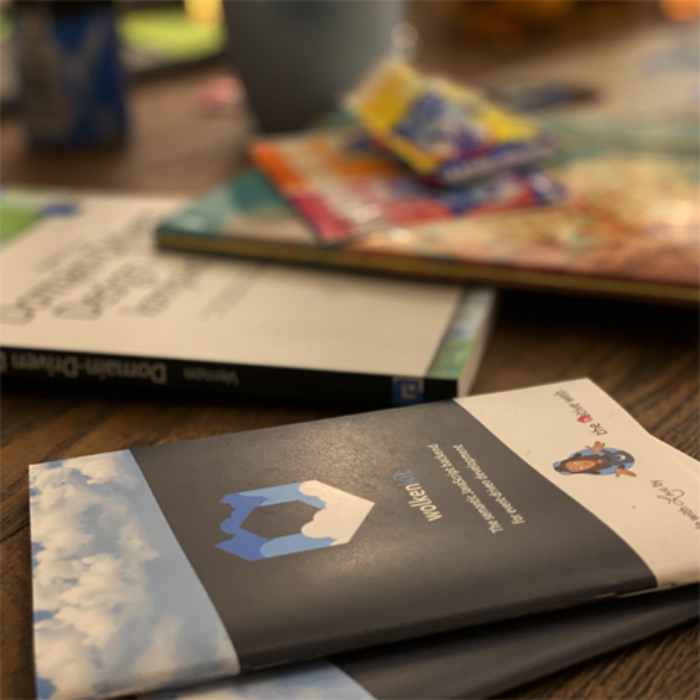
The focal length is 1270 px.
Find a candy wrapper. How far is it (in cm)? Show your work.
Pixel: (380, 185)
Opposite edges: (254, 160), (559, 199)
Apparent size = sqrt((559 - 254)**2 + (199 - 160)**2) = 307 px
Actual size ~ 11.5 cm
Depth = focal length * actual size / apparent size = 1270 * 11.5 / 307 = 47.6 cm
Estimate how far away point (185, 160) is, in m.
0.60
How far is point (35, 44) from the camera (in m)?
0.57
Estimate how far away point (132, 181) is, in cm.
56.4
